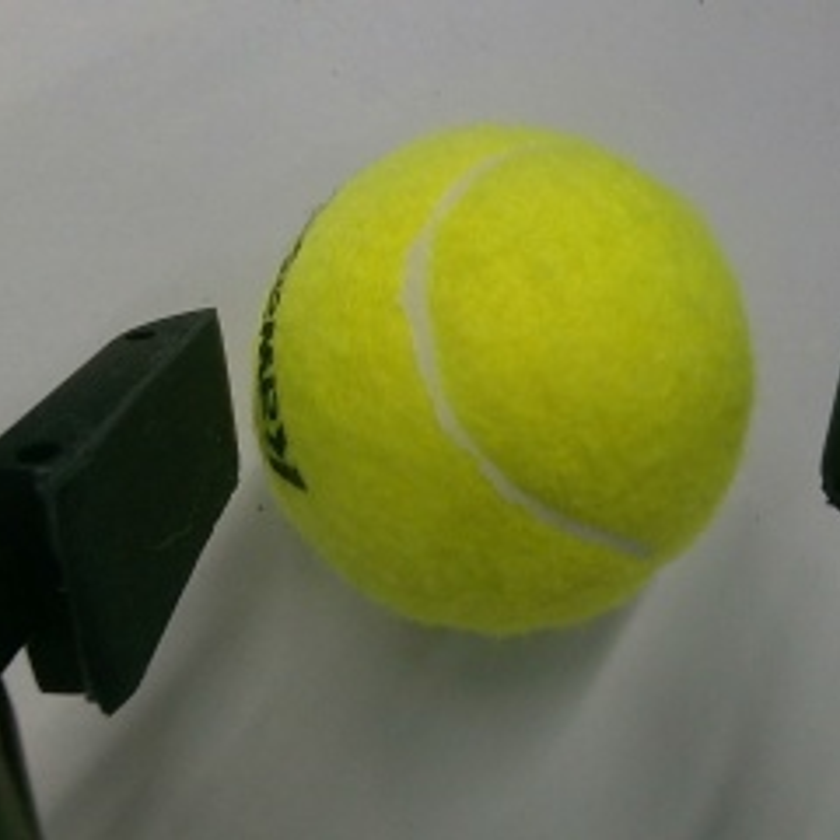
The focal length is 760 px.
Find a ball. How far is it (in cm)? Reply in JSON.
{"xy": [505, 372], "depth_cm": 7.6}
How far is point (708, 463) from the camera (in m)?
0.086
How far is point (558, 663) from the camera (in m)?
0.127
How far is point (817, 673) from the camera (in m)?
0.137
